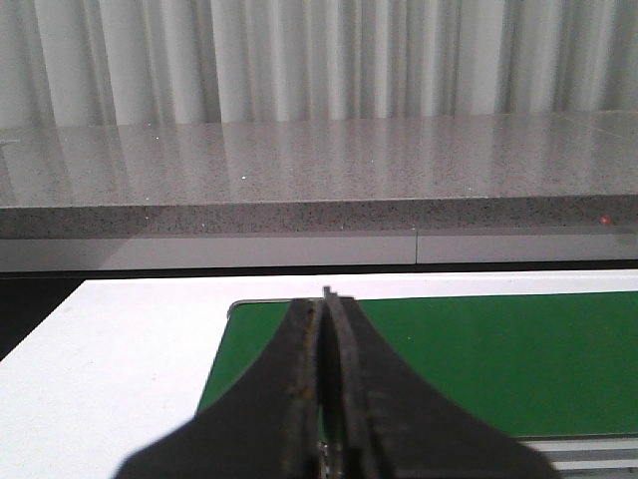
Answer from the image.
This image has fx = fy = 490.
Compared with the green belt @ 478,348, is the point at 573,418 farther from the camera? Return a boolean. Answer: False
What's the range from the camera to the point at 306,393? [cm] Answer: 7.7 cm.
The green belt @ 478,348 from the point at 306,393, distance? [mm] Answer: 289 mm.
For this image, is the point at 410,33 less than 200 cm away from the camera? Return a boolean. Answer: True
